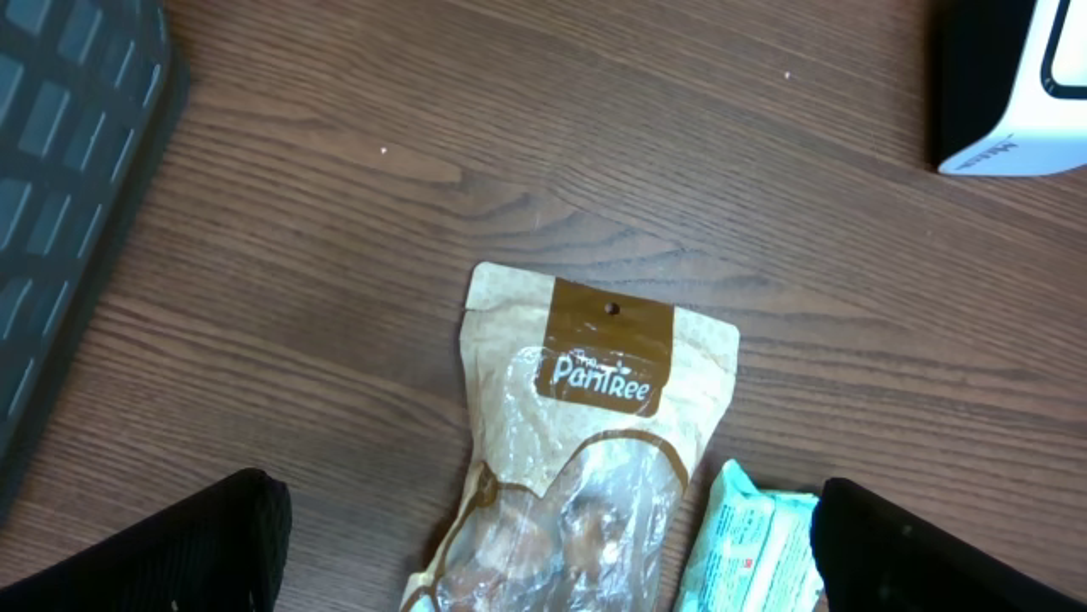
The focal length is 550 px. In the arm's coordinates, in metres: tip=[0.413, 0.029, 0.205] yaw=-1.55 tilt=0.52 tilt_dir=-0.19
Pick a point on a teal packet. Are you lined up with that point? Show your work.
Teal packet: at (753, 575)
Spot straight below the gripper: (499, 392)
Error right in the picture ≈ 0.135 m
Error up in the picture ≈ -0.096 m
Picture right, in the arm's axes = (cos(yaw), sin(yaw)) = (cos(-1.55), sin(-1.55)) = (0.021, -1.000)
Picture up, in the arm's axes = (-sin(yaw), cos(yaw)) = (1.000, 0.021)
Move = error right × picture right + error up × picture up = 0.135 × (0.021, -1.000) + (-0.096) × (1.000, 0.021) = (-0.093, -0.137) m
Target = tip + move = (0.413, 0.029) + (-0.093, -0.137) = (0.320, -0.108) m
Distance to move = √((-0.093)² + (-0.137)²) = 0.166 m
Lined up (within 0.02 m)? 0.166 ≥ 0.02, so no
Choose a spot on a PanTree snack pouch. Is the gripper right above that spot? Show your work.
PanTree snack pouch: at (602, 368)
Spot straight below the gripper: (499, 392)
Error right in the picture ≈ 0.052 m
Error up in the picture ≈ 0.013 m
Picture right, in the arm's axes = (cos(yaw), sin(yaw)) = (cos(-1.55), sin(-1.55)) = (0.021, -1.000)
Picture up, in the arm's axes = (-sin(yaw), cos(yaw)) = (1.000, 0.021)
Move = error right × picture right + error up × picture up = 0.052 × (0.021, -1.000) + 0.013 × (1.000, 0.021) = (0.014, -0.052) m
Target = tip + move = (0.413, 0.029) + (0.014, -0.052) = (0.427, -0.023) m
Distance to move = √(0.014² + (-0.052)²) = 0.054 m
Lined up (within 0.02 m)? 0.054 ≥ 0.02, so no
